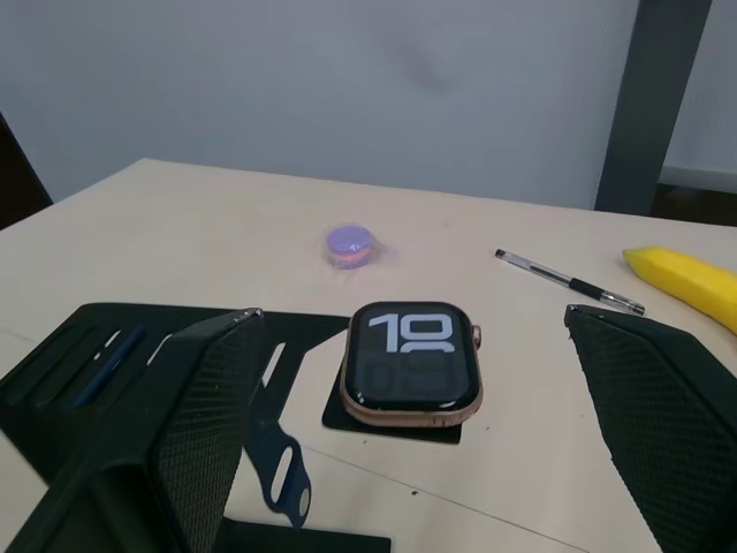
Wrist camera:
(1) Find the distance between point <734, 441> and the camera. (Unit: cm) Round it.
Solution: roughly 6 cm
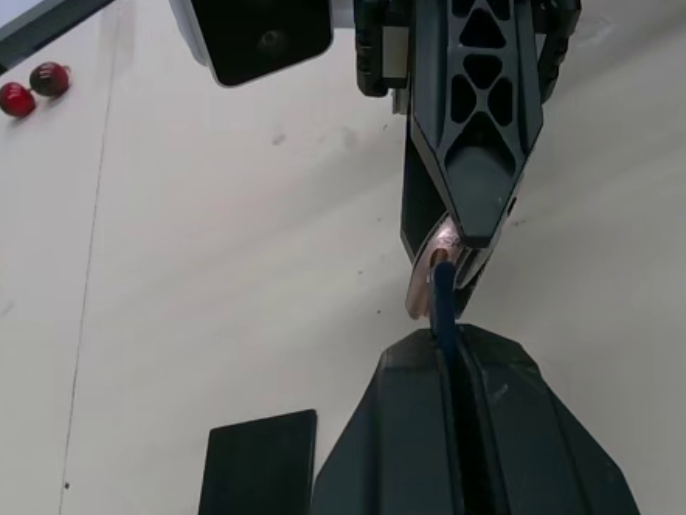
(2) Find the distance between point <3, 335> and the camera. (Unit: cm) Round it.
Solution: roughly 44 cm
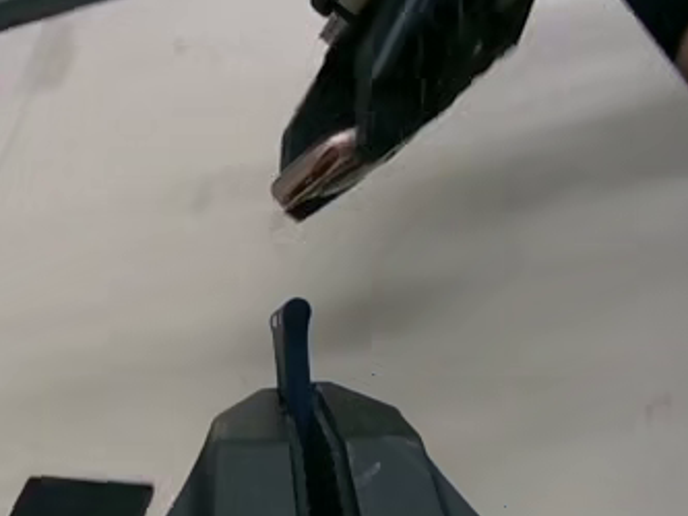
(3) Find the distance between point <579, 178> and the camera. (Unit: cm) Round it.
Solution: roughly 38 cm
